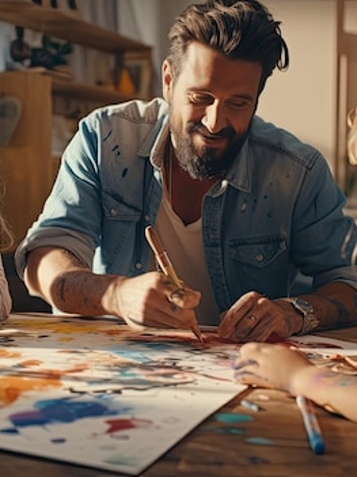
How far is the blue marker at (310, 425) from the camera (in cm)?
89.6
